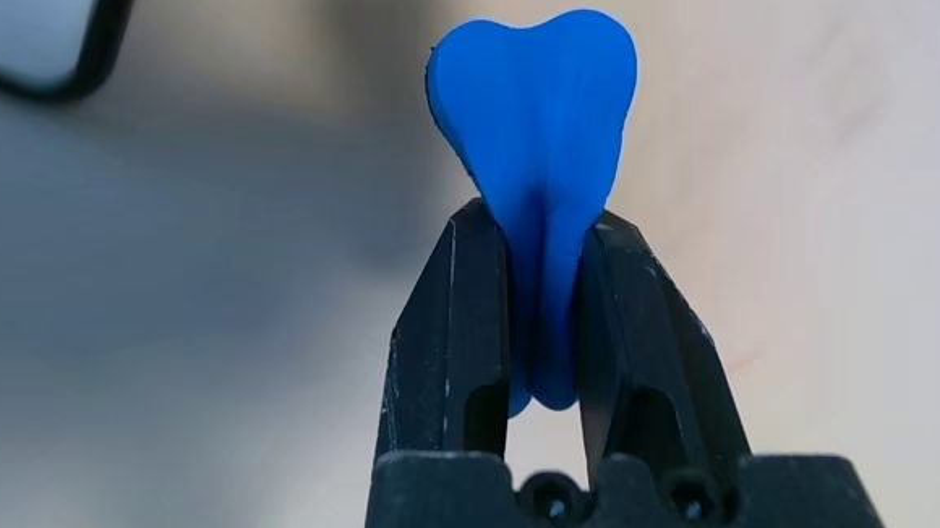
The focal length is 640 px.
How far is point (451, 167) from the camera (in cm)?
14.2
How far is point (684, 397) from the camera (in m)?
0.077
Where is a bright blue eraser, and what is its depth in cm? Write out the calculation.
Position in the image: (538, 122)
Endpoints: (526, 28), (564, 407)
Span in the image = √((564 − 526)² + (407 − 28)²) = 381 px
Physical span ≈ 6.5 cm
Distance from the camera = focal length × physical span / span in the image = 640 × 6.5 / 381 = 10.9 cm
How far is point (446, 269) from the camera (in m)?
0.097
